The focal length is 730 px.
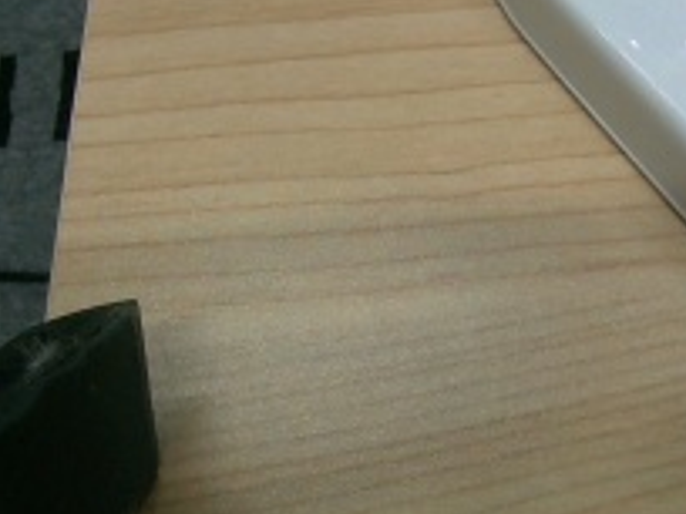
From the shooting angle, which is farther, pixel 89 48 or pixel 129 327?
pixel 89 48

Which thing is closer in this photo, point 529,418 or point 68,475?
point 68,475

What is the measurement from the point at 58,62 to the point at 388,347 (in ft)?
3.069

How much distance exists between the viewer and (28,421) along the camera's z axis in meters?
0.067

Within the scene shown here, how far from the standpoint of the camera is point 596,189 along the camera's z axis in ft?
0.373

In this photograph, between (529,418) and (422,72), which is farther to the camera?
(422,72)

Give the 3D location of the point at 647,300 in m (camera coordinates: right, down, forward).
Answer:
(0.045, 0.006, 0.104)

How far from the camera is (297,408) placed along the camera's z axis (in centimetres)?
10.3

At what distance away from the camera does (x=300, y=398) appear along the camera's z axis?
0.339 ft

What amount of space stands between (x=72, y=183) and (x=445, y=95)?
0.063 meters

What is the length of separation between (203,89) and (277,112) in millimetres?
14

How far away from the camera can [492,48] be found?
130 millimetres

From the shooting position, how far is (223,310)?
111mm

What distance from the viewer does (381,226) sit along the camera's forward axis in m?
0.115

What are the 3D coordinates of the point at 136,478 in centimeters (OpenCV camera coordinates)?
(-2.3, 2.5, 8.3)

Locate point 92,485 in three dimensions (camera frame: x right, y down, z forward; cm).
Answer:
(-2.5, 2.3, 7.6)

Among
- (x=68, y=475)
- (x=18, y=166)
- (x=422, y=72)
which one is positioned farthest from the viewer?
(x=18, y=166)

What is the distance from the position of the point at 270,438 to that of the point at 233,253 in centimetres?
3.0

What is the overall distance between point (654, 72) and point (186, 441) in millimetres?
87

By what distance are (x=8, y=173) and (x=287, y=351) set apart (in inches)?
33.18

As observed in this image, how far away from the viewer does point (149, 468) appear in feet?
0.284

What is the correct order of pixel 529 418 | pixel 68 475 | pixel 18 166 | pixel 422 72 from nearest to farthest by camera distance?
pixel 68 475 < pixel 529 418 < pixel 422 72 < pixel 18 166

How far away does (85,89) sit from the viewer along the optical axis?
13.4 cm
